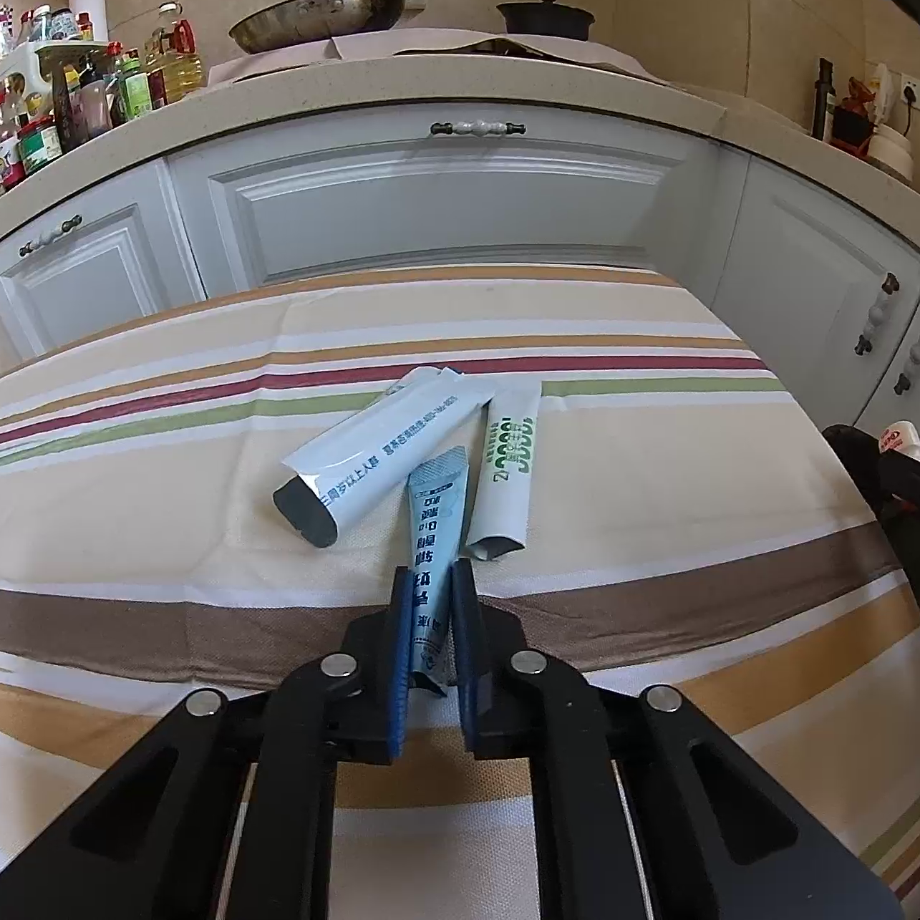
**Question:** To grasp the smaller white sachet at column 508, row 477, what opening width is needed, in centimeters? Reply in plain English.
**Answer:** The real-world width of the smaller white sachet at column 508, row 477 is close to 1.7 centimeters.

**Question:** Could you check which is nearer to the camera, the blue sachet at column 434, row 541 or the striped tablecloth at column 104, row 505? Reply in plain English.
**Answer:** Of the blue sachet at column 434, row 541 and the striped tablecloth at column 104, row 505, the camera is closer to the blue sachet.

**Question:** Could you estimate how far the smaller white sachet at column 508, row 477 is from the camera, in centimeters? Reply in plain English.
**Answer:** The smaller white sachet at column 508, row 477 is at a depth of 14.6 centimeters.

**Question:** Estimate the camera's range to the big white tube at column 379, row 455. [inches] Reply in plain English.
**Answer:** Along the camera's viewing axis, the big white tube at column 379, row 455 is 5.6 inches out.

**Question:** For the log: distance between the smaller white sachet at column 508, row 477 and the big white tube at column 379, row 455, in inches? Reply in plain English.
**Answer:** The smaller white sachet at column 508, row 477 and the big white tube at column 379, row 455 sit about 1.7 inches from each other.

